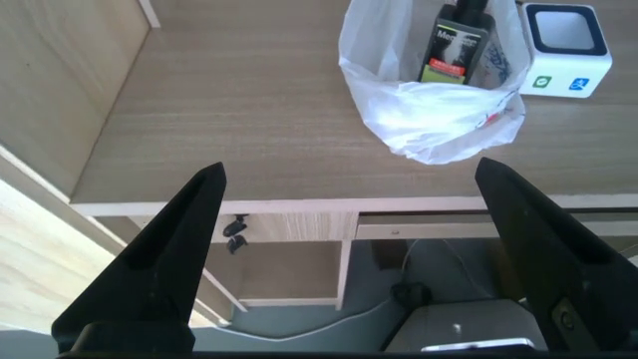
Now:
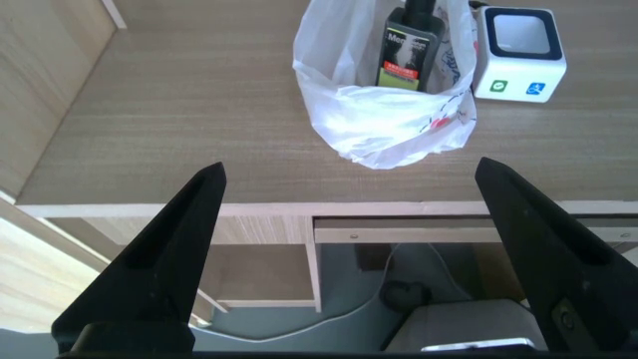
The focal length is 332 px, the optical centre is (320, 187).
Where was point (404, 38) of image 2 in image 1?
[454, 35]
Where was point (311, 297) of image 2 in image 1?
[334, 295]
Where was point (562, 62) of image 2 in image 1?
[607, 57]
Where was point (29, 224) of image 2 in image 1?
[79, 223]
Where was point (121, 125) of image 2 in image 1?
[166, 123]
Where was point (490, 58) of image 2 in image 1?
[536, 54]
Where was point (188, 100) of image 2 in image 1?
[231, 98]
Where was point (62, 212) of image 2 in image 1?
[114, 211]
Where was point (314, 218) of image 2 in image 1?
[361, 214]
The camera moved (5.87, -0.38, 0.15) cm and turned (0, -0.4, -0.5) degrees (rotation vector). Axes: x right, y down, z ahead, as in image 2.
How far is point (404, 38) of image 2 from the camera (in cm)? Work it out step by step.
In image 1: (454, 35)
Lens distortion: small
Without the rotation = (454, 35) rotated by (0, 0.4, 0.5) degrees = (458, 36)
Parallax in x = 458 - 404 = 54 px
Pixels from centre = 458 - 320 = 138 px
Depth = (focal length · move right - pixels from centre · move ahead) / parallax = (332 · 5.87 - 138 · 0.15) / 54 = (1948.84 - 20.7) / 54 = 1928.14 / 54 = 35.7 cm
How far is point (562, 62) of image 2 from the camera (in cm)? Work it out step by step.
In image 1: (607, 57)
Lens distortion: small
Without the rotation = (607, 57) rotated by (0, 0.4, 0.5) degrees = (612, 59)
Parallax in x = 612 - 562 = 50 px
Pixels from centre = 612 - 320 = 292 px
Depth = (focal length · move right - pixels from centre · move ahead) / parallax = (332 · 5.87 - 292 · 0.15) / 50 = (1948.84 - 43.8) / 50 = 1905.04 / 50 = 38.1 cm
